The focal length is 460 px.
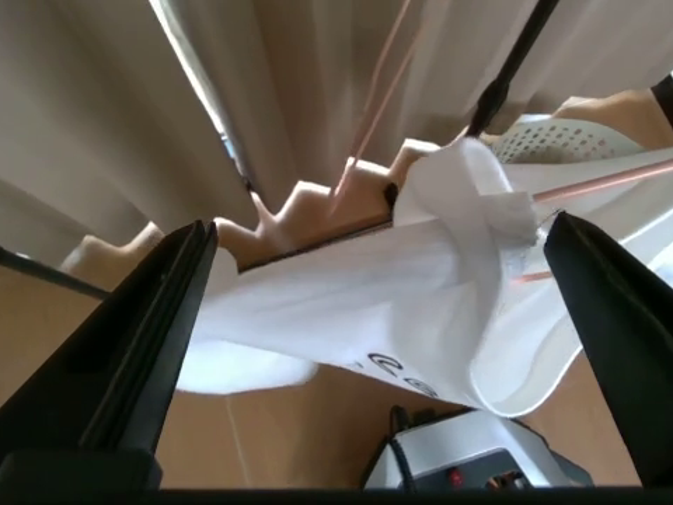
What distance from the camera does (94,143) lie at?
0.861 m

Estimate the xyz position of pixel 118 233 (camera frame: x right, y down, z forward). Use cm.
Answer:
(-59.4, -5.2, 124.9)

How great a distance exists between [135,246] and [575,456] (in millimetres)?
1380

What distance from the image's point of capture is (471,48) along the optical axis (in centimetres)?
90.8

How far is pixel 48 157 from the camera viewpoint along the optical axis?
33.60 inches

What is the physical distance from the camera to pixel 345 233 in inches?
53.84

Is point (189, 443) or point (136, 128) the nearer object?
point (136, 128)

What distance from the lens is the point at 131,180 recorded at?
101.9 cm

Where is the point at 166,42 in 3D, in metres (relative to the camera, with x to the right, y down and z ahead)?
(-0.258, -0.318, 0.691)

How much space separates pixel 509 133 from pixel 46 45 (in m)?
1.090

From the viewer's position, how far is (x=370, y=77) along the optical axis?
0.919 metres

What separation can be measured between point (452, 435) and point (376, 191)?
737mm

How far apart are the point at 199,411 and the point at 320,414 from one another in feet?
1.081

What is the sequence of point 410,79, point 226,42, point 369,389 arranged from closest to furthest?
point 226,42
point 410,79
point 369,389

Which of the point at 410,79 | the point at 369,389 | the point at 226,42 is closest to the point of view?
the point at 226,42

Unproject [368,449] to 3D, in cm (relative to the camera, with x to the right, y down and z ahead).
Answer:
(8.5, 52.8, 121.3)

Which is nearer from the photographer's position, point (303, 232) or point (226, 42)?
point (226, 42)

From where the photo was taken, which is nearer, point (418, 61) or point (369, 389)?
point (418, 61)

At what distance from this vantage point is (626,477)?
3.894 ft

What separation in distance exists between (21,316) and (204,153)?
80.1 cm

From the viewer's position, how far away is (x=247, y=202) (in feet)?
4.127

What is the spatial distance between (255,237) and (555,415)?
3.287 feet

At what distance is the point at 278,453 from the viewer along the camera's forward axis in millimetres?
1213
